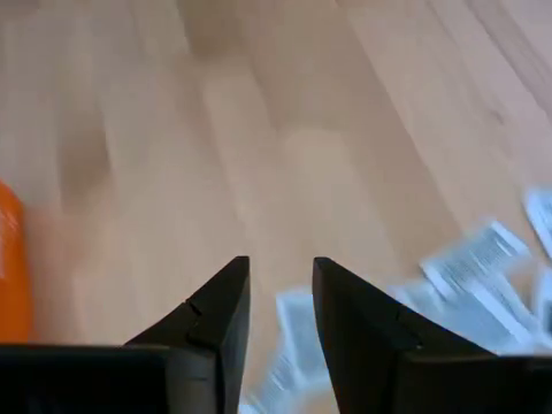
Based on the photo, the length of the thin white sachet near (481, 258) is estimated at six centimetres.
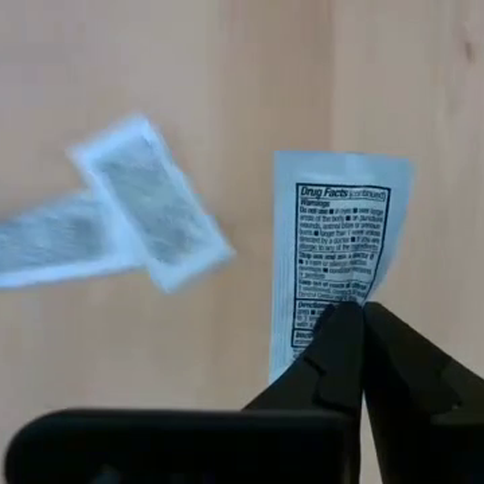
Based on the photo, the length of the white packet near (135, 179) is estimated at six centimetres.
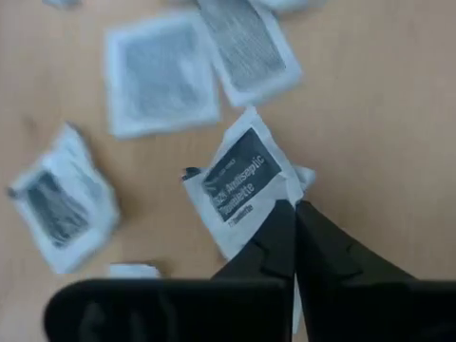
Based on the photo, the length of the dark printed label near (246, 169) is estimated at three centimetres.
